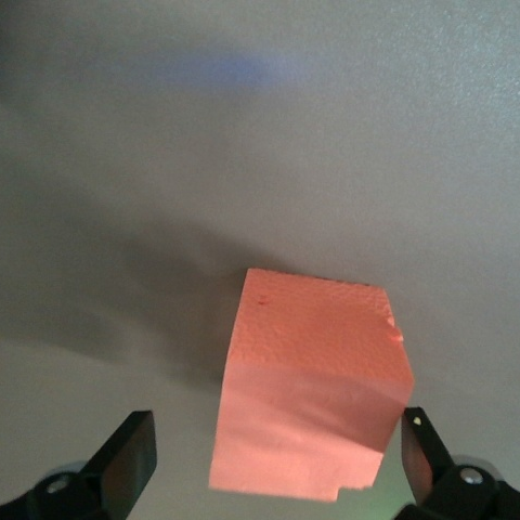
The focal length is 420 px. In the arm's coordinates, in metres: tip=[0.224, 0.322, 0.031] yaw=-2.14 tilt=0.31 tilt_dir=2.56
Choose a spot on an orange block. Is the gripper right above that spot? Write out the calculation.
Orange block: at (311, 397)
Where the gripper would land: (279, 414)
Offset right in the picture ≈ 0.012 m
Offset up in the picture ≈ 0.029 m
Picture right, in the arm's axes = (cos(yaw), sin(yaw)) = (cos(-2.14), sin(-2.14)) = (-0.539, -0.842)
Picture up, in the arm's axes = (-sin(yaw), cos(yaw)) = (0.842, -0.539)
Move = offset right × picture right + offset up × picture up = 0.012 × (-0.539, -0.842) + 0.029 × (0.842, -0.539) = (0.018, -0.026) m
Goal = tip + move = (0.224, 0.322) + (0.018, -0.026) = (0.242, 0.296) m
Distance to move = √(0.018² + (-0.026)²) = 0.032 m
Lined up (within 0.02 m)? 0.032 ≥ 0.02, so no
